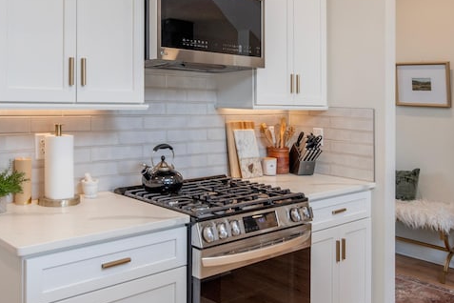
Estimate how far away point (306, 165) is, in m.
3.05
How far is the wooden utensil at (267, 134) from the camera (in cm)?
311.9
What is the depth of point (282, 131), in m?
3.12
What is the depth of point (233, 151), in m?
2.91
